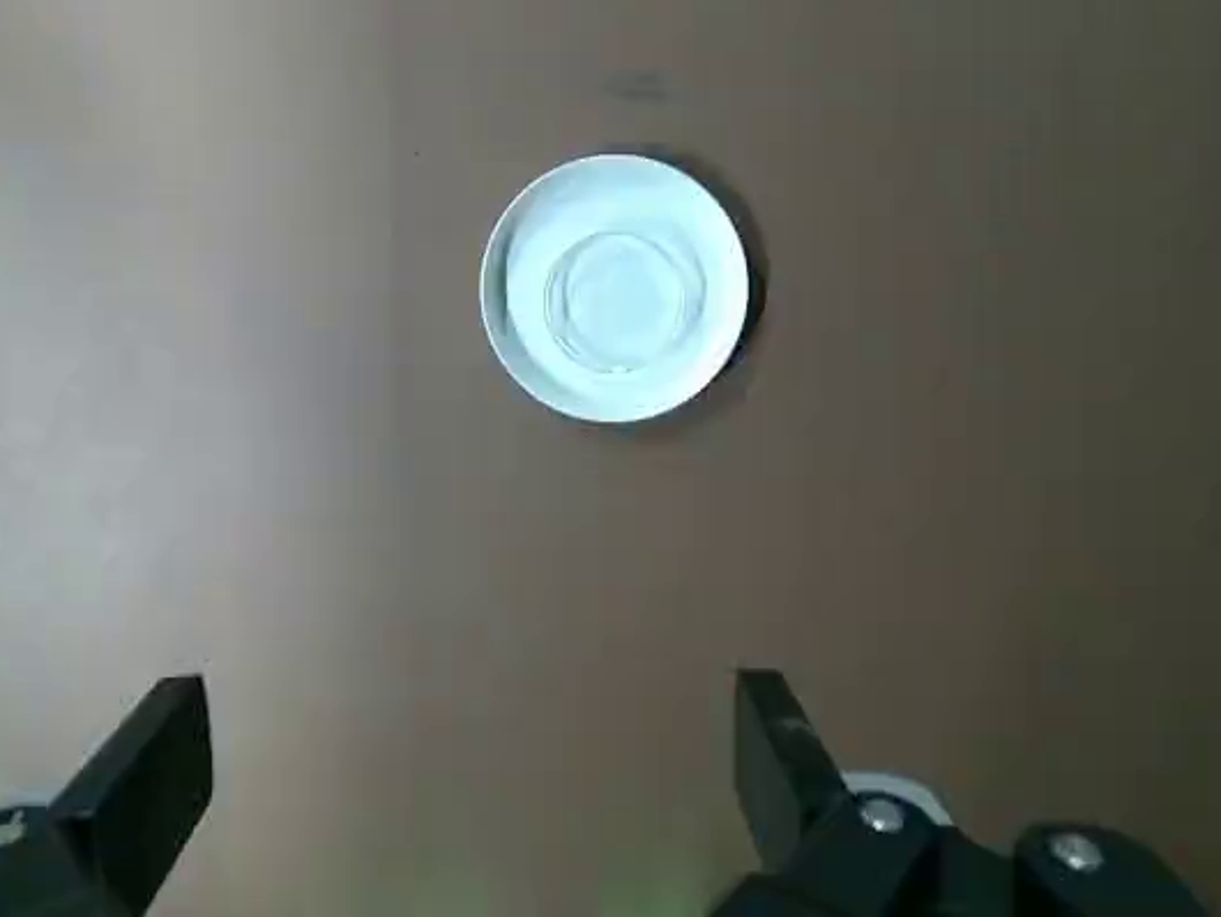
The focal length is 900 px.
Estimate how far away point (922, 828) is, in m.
0.093
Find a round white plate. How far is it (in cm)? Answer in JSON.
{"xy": [613, 282], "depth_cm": 63.1}
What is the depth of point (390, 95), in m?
0.625
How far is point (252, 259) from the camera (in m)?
0.646
